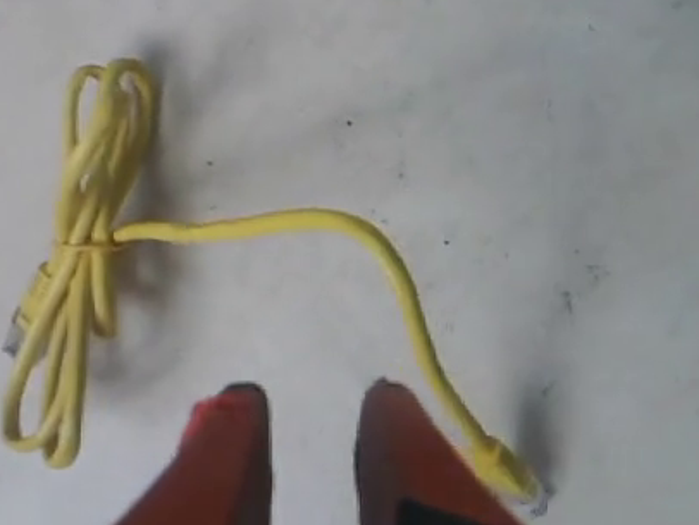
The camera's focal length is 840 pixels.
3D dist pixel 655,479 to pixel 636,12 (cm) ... 13.5
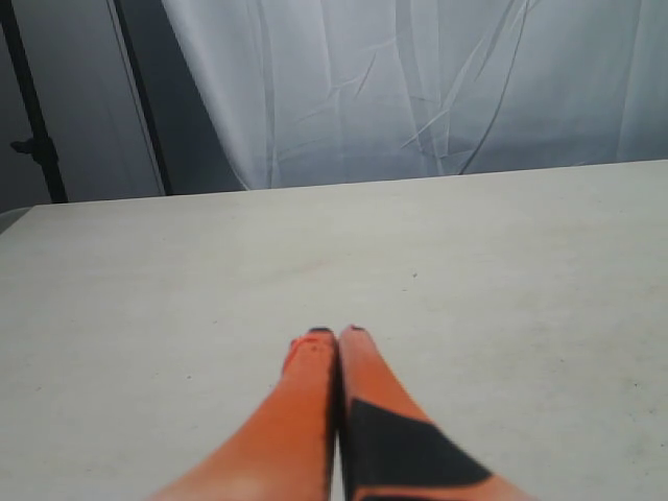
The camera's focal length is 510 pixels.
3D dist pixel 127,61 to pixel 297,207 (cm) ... 57.8
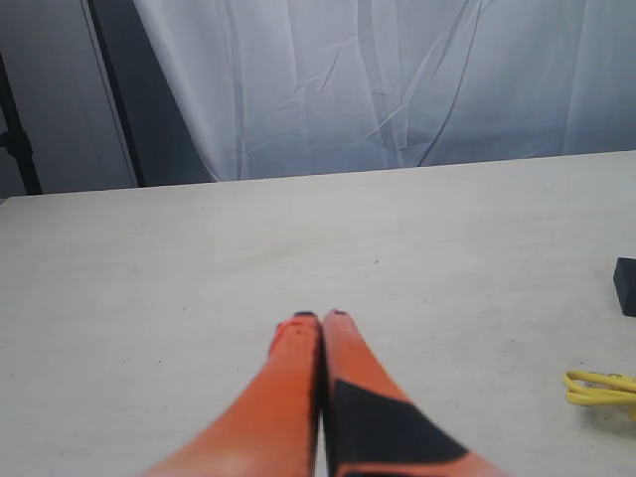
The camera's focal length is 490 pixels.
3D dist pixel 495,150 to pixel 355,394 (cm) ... 77.7
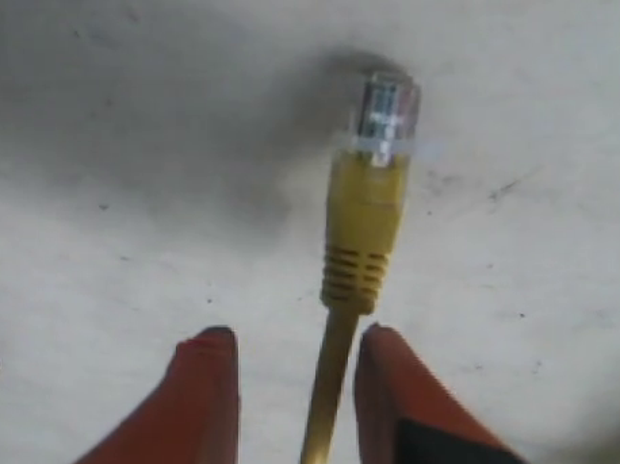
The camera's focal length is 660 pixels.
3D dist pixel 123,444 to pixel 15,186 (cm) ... 9.3
